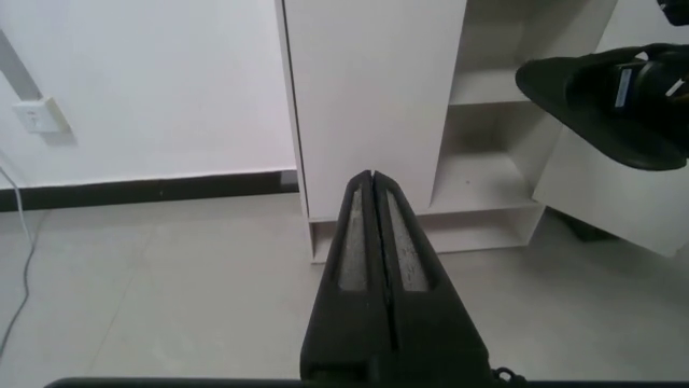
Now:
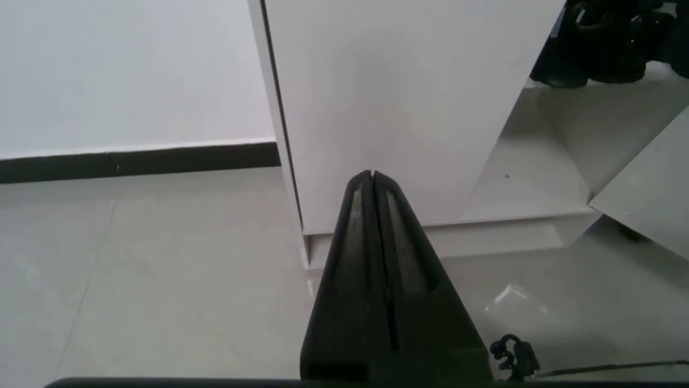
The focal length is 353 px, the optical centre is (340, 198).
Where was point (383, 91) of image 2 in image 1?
[360, 99]
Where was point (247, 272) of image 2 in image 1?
[263, 266]
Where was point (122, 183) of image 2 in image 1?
[162, 206]
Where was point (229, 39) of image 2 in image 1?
[256, 89]
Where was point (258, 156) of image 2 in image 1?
[273, 182]
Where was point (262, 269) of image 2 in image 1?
[275, 265]
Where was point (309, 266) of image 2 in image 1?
[314, 259]
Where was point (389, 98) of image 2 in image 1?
[364, 104]
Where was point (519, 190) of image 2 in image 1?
[476, 189]
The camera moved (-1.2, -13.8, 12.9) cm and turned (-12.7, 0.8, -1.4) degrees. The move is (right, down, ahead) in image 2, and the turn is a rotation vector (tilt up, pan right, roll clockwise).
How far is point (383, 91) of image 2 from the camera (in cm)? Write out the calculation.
Match in image 1: (360, 99)
Lens distortion: small
With the camera's turn undone = (360, 99) rotated by (12.7, -0.8, 1.4) degrees = (360, 8)
Parallax in y = 8 - 91 = -83 px
Pixels from centre = 8 - 198 = -190 px
Depth = (focal length × move down - pixels from centre × move ahead) / parallax = (353 × (-13.8) - (-190) × 12.9) / (-83) = (-4871.4 - (-2451)) / (-83) = -2420.4 / (-83) = 29.2 cm
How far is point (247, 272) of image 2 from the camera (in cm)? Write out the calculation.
Match in image 1: (263, 266)
Lens distortion: small
With the camera's turn undone = (263, 266) rotated by (12.7, -0.8, 1.4) degrees = (258, 185)
Parallax in y = 185 - 272 = -87 px
Pixels from centre = 185 - 198 = -13 px
Depth = (focal length × move down - pixels from centre × move ahead) / parallax = (353 × (-13.8) - (-13) × 12.9) / (-87) = (-4871.4 - (-167.7)) / (-87) = -4703.7 / (-87) = 54.1 cm
